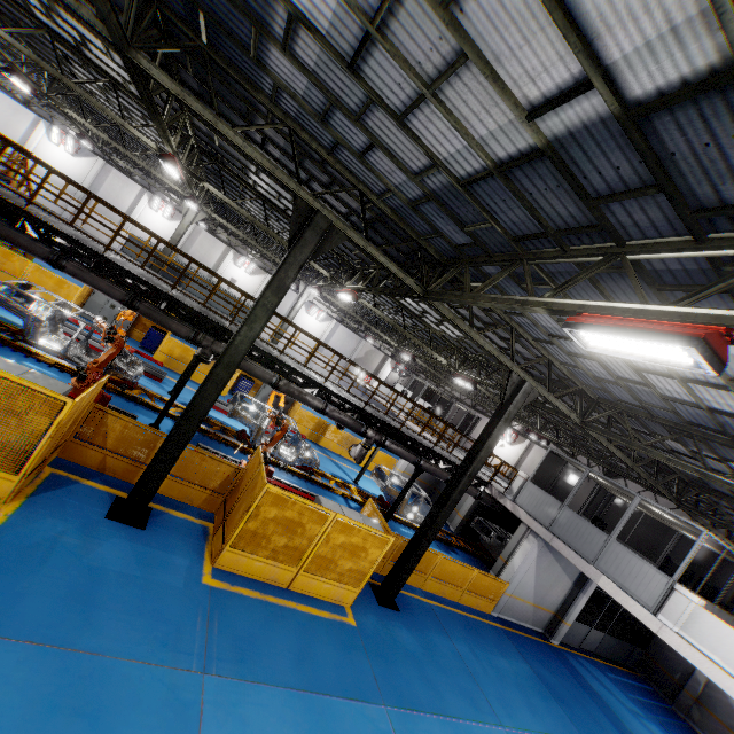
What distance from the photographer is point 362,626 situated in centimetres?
955

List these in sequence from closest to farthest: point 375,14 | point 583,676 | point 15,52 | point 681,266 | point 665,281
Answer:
1. point 375,14
2. point 681,266
3. point 665,281
4. point 583,676
5. point 15,52

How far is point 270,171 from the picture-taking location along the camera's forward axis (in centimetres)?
765

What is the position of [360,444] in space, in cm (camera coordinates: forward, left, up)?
(1478, 25, -312)

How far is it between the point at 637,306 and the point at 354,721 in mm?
8579

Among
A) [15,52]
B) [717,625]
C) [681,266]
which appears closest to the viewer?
[681,266]

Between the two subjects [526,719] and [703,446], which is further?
[703,446]

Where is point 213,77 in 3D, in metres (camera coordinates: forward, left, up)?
(7.86, 3.28, 6.20)

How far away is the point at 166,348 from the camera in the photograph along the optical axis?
18.8 metres

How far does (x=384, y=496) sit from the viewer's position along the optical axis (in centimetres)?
1944

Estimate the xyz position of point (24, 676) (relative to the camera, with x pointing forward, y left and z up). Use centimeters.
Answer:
(471, 440, -397)

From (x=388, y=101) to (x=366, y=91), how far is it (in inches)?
13.7

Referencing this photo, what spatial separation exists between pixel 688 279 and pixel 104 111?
1690 cm

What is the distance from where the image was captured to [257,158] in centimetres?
756

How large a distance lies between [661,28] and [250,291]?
1448 inches

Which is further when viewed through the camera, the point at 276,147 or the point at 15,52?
the point at 15,52

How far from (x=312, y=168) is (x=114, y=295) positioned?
6836mm

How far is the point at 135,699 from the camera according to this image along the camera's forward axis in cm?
520

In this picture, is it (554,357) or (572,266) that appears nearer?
(572,266)

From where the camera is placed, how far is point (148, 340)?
1928 cm

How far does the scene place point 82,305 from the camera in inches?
722

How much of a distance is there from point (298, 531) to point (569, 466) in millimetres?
25869

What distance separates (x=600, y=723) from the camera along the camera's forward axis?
12305 millimetres
